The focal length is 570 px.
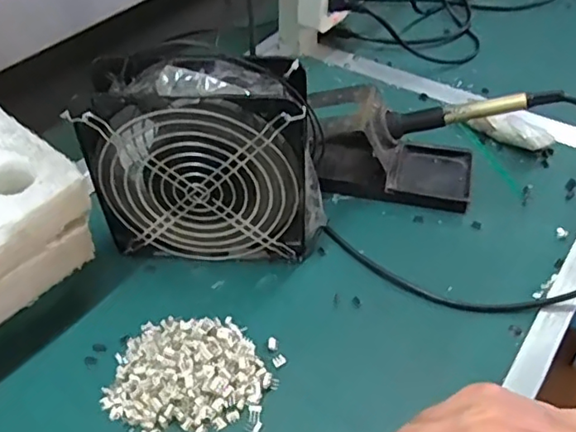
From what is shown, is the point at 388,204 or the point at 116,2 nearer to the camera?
the point at 388,204

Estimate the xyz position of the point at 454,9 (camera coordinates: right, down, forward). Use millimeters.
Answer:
(217, -269, 747)

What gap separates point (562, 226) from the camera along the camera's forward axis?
1.546 feet

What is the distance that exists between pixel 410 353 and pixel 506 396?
100mm

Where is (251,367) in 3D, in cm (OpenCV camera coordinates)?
(-2.4, 9.9, 37.2)

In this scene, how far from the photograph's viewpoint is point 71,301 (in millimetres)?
423

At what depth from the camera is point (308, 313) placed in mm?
416

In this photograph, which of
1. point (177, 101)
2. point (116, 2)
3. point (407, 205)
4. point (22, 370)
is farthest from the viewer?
point (116, 2)

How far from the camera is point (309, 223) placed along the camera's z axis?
435mm

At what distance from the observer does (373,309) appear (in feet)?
1.365

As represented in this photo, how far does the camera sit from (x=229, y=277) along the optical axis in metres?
0.440

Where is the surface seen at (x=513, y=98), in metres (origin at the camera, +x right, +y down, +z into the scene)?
(0.172, -0.089, 0.437)

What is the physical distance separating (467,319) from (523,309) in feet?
0.136

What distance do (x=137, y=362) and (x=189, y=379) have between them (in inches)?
1.63

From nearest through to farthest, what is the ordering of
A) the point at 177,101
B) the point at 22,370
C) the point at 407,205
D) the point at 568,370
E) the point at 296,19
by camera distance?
1. the point at 177,101
2. the point at 22,370
3. the point at 407,205
4. the point at 296,19
5. the point at 568,370

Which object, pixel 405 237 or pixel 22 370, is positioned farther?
pixel 405 237

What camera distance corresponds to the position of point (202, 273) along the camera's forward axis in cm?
44.4

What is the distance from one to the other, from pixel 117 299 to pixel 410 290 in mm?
218

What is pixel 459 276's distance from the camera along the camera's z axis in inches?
17.08

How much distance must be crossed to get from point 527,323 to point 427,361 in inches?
3.09

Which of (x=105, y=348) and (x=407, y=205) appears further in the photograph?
(x=407, y=205)

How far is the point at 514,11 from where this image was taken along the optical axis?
762mm

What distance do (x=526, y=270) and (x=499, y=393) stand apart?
167mm
